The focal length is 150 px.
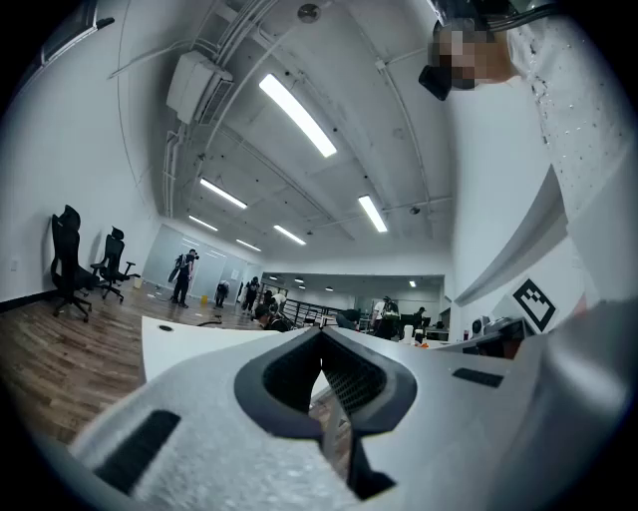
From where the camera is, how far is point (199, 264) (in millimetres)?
5429

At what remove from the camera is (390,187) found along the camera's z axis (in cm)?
284.3

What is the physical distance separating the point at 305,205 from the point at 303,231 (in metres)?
1.741

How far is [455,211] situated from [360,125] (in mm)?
2434

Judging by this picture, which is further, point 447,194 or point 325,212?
point 325,212

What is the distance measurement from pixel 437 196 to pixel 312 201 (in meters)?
2.986

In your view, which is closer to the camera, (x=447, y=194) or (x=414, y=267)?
(x=447, y=194)

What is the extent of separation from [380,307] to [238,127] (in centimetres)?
510.1

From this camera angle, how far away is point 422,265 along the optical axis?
3876 millimetres

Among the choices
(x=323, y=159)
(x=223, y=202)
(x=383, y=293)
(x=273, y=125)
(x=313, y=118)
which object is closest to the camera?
(x=313, y=118)

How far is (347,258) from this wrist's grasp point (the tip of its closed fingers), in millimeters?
5427

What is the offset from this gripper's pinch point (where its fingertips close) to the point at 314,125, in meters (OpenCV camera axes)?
(-0.078, -1.658, 1.423)

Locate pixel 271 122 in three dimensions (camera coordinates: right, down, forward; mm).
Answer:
(-839, -2288, 2044)

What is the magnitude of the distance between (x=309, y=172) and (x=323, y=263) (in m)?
3.650

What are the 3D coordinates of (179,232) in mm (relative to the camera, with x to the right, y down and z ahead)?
(-5937, -943, 4983)

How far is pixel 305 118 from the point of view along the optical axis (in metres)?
1.458

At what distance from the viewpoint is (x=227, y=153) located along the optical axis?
287.1cm

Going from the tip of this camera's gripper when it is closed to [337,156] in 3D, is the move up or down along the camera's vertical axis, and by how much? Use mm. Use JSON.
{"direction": "up", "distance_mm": 1921}

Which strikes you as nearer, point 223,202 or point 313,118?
point 313,118

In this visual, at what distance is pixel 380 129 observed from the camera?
1848 mm

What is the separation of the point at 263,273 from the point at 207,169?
194.03 inches

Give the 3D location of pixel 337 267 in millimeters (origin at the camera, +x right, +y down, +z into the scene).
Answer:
(645, 512, 5558)

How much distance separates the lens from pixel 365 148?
2140mm

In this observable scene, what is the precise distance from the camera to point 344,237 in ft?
18.630

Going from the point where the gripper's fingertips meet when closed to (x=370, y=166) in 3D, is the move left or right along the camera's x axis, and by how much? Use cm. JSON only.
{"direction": "right", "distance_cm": 89.6}

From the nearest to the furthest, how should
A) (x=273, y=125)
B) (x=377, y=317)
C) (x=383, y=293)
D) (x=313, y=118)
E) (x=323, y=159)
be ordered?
(x=313, y=118) → (x=273, y=125) → (x=323, y=159) → (x=377, y=317) → (x=383, y=293)

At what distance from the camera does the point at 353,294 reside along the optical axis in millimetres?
6592
